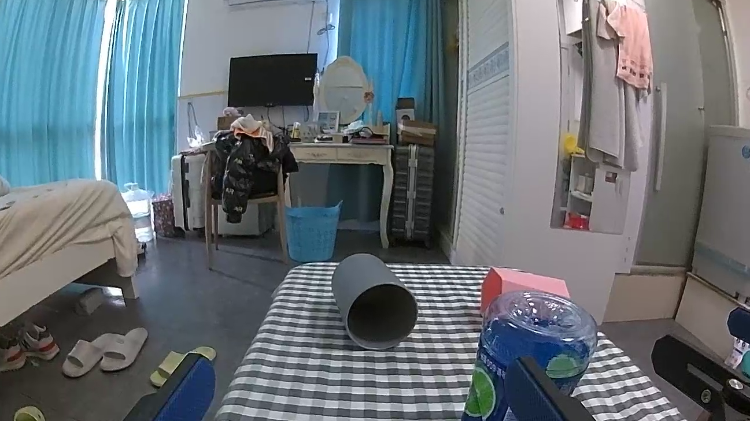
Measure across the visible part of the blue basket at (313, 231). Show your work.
Physical size ≈ 30.1 cm
Opposite edges: (287, 236), (337, 231)
Size in pixels = √((337 - 287)² + (236 - 231)²) = 50 px
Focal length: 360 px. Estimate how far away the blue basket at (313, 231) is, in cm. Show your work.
Distance from the camera = focal length × physical size / size in pixels = 360 × 30.1 / 50 = 216.7 cm
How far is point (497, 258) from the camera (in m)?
1.374
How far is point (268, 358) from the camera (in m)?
0.318
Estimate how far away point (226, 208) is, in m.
1.715
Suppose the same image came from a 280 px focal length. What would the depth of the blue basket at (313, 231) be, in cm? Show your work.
Distance from the camera = focal length × physical size / size in pixels = 280 × 30.1 / 50 = 168.6 cm
